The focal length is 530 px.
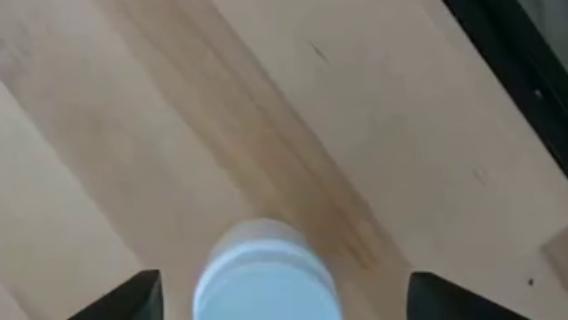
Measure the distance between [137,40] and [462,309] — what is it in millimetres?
157

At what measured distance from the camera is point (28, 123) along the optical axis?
195 millimetres

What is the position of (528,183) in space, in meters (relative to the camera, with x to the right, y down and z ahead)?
(0.095, 0.010, 0.216)

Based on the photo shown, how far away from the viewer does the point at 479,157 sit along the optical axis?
0.701 ft

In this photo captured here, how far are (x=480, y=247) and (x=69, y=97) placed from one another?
171 millimetres

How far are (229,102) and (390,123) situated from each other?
0.206ft

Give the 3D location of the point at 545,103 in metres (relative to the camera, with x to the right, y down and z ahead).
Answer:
(0.101, -0.021, 0.217)

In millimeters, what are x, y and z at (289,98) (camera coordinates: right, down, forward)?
(2, -23, 206)

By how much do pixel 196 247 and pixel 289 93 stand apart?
0.07 m

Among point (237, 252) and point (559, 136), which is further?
point (559, 136)

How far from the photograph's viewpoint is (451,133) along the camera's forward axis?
0.21m

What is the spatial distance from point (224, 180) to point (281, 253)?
0.224ft

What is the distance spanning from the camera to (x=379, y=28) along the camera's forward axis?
0.21 metres

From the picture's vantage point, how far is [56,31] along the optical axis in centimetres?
19.7

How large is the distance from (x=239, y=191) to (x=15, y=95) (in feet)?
0.30

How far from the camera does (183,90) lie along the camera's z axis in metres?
0.20

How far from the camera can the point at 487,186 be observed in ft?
0.70

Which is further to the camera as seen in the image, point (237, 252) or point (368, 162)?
point (368, 162)

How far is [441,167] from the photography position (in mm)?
212

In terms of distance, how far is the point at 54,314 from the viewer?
0.20m
